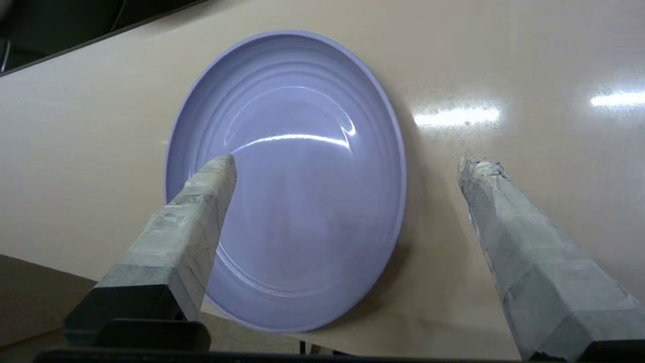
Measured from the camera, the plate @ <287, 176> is 23.0 cm away.
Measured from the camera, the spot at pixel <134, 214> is 31.7 cm away.
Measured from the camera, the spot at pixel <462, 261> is 17.7 cm away.
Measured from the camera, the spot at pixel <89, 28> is 35.9 cm away.
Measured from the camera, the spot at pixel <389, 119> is 17.0 cm away.
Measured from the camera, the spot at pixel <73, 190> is 37.3 cm away.
